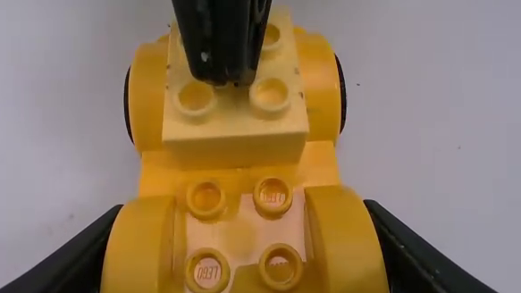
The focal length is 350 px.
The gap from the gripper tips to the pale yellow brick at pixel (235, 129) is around 3 cm.
